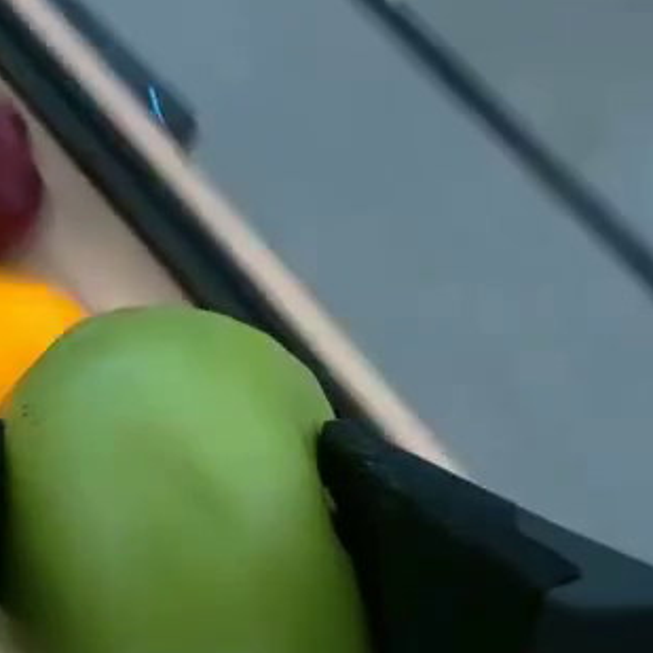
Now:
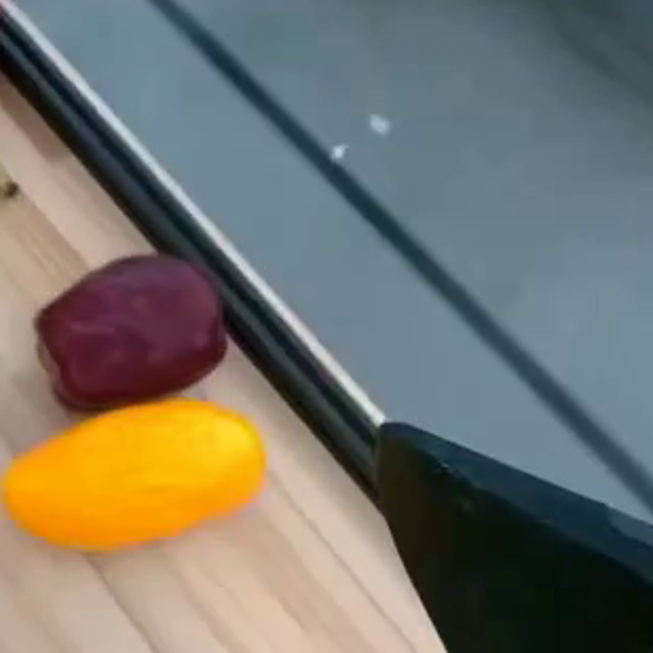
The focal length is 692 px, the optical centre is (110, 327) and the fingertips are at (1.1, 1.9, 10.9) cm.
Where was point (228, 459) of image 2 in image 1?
[20, 343]
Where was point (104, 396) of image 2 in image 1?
out of view
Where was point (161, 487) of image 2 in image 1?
out of view
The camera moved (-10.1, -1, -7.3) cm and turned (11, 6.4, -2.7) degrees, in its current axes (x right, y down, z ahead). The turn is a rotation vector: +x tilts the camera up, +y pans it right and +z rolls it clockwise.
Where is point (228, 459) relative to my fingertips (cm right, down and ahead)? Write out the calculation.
Same point in image 1: (20, 343)
Lens distortion: small
With the camera's turn undone = (20, 343) rotated by (-11, -6.4, 2.7) degrees = (-67, 474)
Shift in x = -67 - 228 = -295 px
Pixels from centre = -67 - 110 = -177 px
Depth = (focal length * move right - pixels from centre * move ahead) / shift = (692 * (-10.1) - (-177) * (-7.3)) / (-295) = (-6989.2 - 1292.1) / (-295) = -8281.3 / (-295) = 28.1 cm
Right of the camera = (x - centre x) * depth / focal length = (228 - 110) * 28.1 / 692 = 4.8 cm
Down from the camera = (y - centre y) * depth / focal length = (459 - 327) * 28.1 / 692 = 5.4 cm
From the fingertips = (right, down, depth) - fingertips = (4.8, 5.4, 28.1) - (1.1, 1.9, 10.9) = (3.7, 3.5, 17.2) cm
Is that point where the fingertips would close? no
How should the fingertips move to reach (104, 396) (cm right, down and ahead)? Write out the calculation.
Same point in image 1: out of view, so can't triangulate
Depth by eye: about 29.3 cm
Right of the camera = (x - centre x) * depth / focal length = (104 - 110) * 29.3 / 692 = -0.3 cm
Down from the camera = (y - centre y) * depth / focal length = (396 - 327) * 29.3 / 692 = 2.9 cm
From the fingertips = (right, down, depth) - fingertips = (-0.3, 2.9, 29.3) - (1.1, 1.9, 10.9) = (-1.4, 1.0, 18.4) cm
Is that point where the fingertips would close? no
